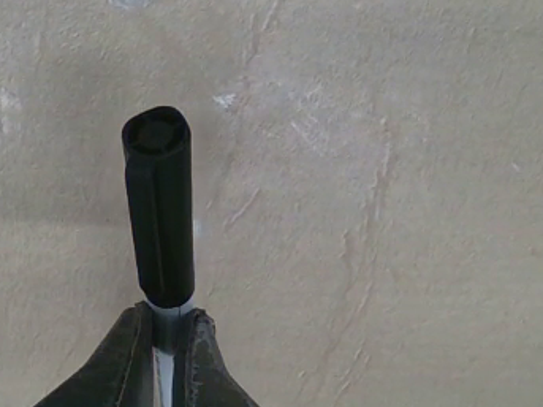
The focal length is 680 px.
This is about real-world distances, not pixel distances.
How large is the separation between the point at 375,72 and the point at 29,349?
0.384ft

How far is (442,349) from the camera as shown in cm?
21.0

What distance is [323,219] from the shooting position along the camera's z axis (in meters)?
0.179

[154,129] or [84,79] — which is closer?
[154,129]

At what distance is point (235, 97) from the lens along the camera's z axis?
0.518 feet

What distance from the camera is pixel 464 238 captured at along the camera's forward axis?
191mm

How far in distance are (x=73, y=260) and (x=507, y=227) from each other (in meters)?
0.117

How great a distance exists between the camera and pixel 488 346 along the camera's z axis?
0.213 m

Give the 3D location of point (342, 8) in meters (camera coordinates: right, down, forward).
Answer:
(0.015, -0.043, 0.153)

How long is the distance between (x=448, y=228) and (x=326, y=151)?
0.043m

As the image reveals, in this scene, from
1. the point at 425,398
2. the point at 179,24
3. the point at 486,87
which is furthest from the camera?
the point at 425,398

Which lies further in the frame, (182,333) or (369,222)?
(369,222)

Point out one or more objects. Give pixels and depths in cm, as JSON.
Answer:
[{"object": "marker", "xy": [160, 201], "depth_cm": 11.6}]

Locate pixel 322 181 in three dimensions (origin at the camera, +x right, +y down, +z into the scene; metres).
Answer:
(0.012, -0.006, 0.173)

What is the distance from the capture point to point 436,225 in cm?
18.7

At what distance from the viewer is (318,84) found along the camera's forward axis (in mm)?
161

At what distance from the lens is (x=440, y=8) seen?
0.157 m
